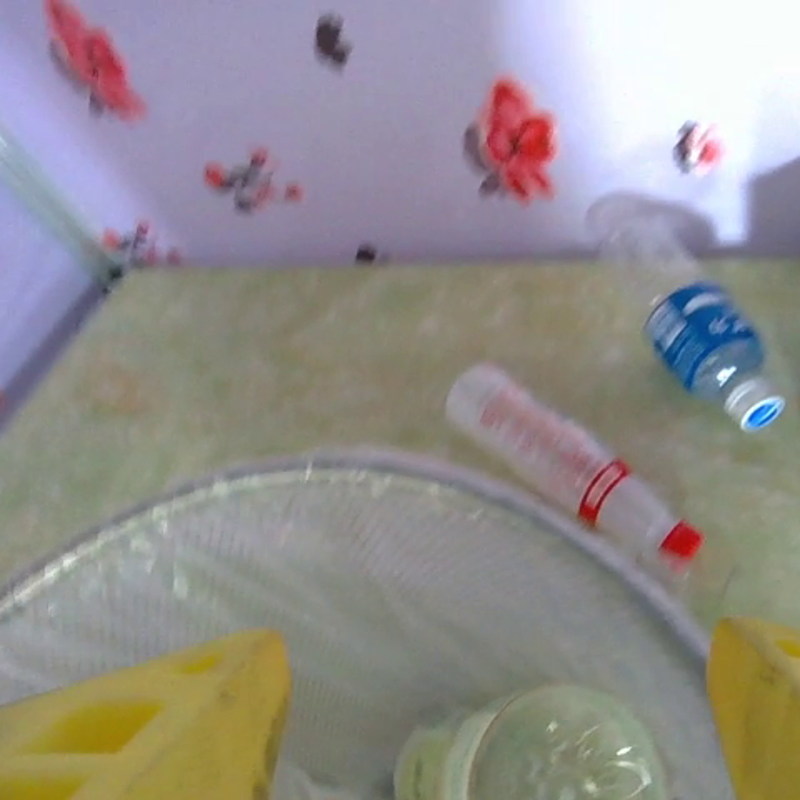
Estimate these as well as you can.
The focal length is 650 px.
planar fingertip move to the pale bottle located at (529, 759) ... 0.01 m right; 0.11 m down
the pale bottle located at (529, 759) forward distance from tips along the gripper's axis ... 0.06 m
